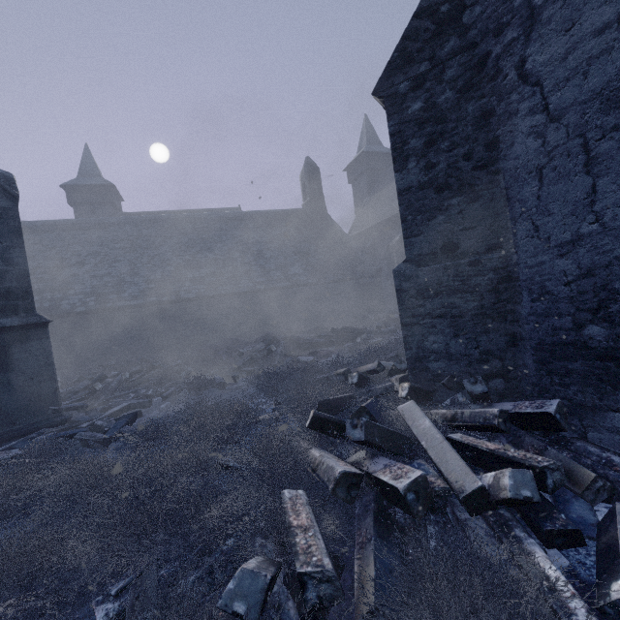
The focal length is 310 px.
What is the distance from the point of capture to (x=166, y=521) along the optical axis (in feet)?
8.55

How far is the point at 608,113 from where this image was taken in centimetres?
268

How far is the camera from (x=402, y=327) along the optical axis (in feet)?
14.9

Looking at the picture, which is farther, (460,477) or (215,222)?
(215,222)

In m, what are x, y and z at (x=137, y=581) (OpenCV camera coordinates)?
(-1.19, 1.87, 2.13)

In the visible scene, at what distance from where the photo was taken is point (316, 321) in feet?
60.1

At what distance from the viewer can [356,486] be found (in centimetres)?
248

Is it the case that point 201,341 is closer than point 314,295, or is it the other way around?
point 201,341

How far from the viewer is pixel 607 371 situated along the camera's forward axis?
2.94m

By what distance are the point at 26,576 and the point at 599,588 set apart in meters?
3.82

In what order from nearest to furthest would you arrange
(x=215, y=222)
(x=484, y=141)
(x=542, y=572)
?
(x=542, y=572), (x=484, y=141), (x=215, y=222)

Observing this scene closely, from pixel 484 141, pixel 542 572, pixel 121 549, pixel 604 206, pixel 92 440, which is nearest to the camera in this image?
pixel 542 572

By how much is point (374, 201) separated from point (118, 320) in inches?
928

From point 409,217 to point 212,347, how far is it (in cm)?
920

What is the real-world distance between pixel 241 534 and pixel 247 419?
247cm

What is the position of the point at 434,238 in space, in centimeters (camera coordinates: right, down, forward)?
(168, -96, 418)

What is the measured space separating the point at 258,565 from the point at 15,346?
6.75 metres

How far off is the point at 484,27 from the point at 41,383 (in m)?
9.16

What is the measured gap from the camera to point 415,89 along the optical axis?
4109mm

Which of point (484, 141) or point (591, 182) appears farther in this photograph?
point (484, 141)

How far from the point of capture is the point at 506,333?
3.83 metres

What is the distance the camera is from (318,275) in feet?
59.4

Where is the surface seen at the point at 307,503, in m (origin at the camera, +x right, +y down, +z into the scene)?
(-0.02, 1.56, 2.50)
